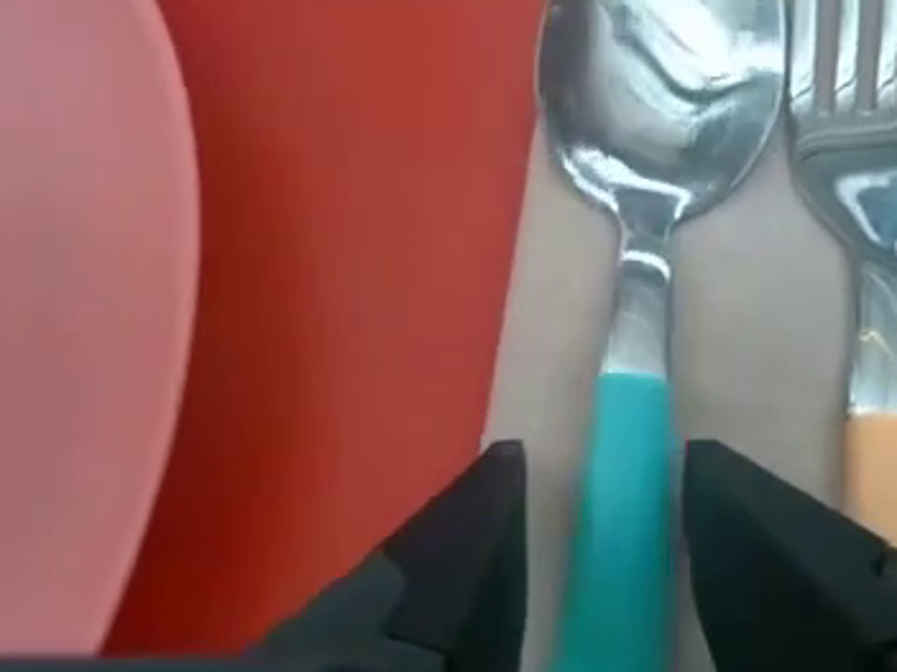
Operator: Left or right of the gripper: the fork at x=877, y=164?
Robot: right
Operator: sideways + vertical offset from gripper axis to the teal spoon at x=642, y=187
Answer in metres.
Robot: 0.005 m right, 0.033 m up
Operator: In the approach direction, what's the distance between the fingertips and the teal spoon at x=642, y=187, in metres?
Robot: 0.032 m
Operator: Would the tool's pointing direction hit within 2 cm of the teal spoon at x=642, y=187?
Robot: no
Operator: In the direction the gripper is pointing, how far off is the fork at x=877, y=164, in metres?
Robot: 0.027 m
